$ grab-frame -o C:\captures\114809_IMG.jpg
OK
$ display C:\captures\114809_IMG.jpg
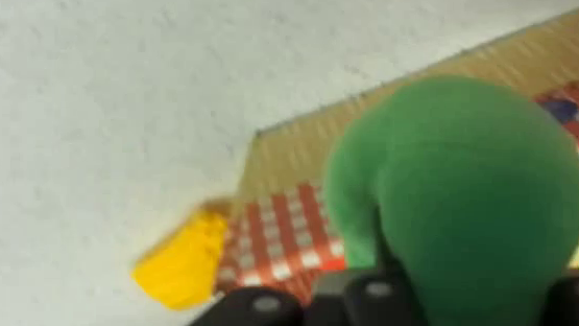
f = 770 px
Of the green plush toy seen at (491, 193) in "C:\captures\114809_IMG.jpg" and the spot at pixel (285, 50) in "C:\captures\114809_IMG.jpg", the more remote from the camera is the spot at pixel (285, 50) in "C:\captures\114809_IMG.jpg".
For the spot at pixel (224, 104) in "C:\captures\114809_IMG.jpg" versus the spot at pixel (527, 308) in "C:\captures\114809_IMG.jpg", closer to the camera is the spot at pixel (527, 308) in "C:\captures\114809_IMG.jpg".
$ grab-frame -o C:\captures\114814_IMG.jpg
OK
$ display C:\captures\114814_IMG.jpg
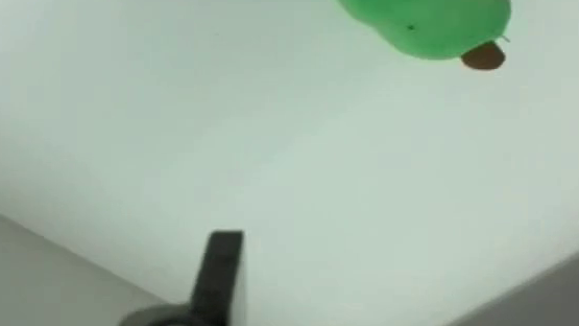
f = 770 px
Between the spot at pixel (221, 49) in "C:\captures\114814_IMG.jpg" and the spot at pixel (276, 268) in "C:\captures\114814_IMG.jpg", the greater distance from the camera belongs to the spot at pixel (276, 268) in "C:\captures\114814_IMG.jpg".
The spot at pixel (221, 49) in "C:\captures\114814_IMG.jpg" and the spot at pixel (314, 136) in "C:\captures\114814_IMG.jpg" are 6.3 centimetres apart.
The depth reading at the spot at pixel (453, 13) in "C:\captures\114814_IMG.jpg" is 23.5 centimetres.
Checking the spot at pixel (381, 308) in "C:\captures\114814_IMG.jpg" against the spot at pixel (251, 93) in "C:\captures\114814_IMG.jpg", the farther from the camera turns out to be the spot at pixel (381, 308) in "C:\captures\114814_IMG.jpg".
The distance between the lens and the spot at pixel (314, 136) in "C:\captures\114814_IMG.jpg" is 34.8 centimetres.
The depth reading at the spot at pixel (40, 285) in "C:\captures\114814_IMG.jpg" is 38.0 centimetres.
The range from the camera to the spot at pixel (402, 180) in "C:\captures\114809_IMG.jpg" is 14.1 centimetres.
